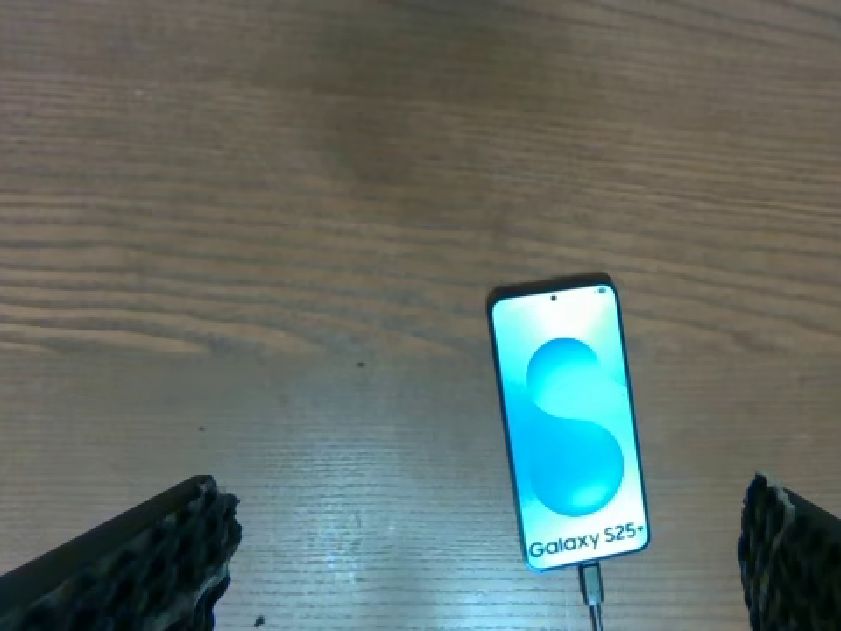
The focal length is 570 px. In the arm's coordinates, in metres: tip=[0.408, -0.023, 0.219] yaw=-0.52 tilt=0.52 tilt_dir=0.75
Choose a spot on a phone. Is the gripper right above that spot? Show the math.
Phone: pixel (565, 388)
Going straight down, the gripper lands at: (423, 390)
Offset right in the picture ≈ 0.078 m
Offset up in the picture ≈ 0.001 m
Picture right, in the arm's axes = (cos(yaw), sin(yaw)) = (cos(-0.52), sin(-0.52)) = (0.868, -0.497)
Picture up, in the arm's axes = (-sin(yaw), cos(yaw)) = (0.497, 0.868)
Move = offset right * picture right + offset up * picture up = 0.078 * (0.868, -0.497) + 0.001 * (0.497, 0.868) = (0.068, -0.038) m
Goal = tip + move = (0.408, -0.023) + (0.068, -0.038) = (0.476, -0.061) m
Length of the move = sqrt(0.068^2 + (-0.038)^2) = 0.078 m
Lined up (within 0.02 m)? 0.078 >= 0.02, so no
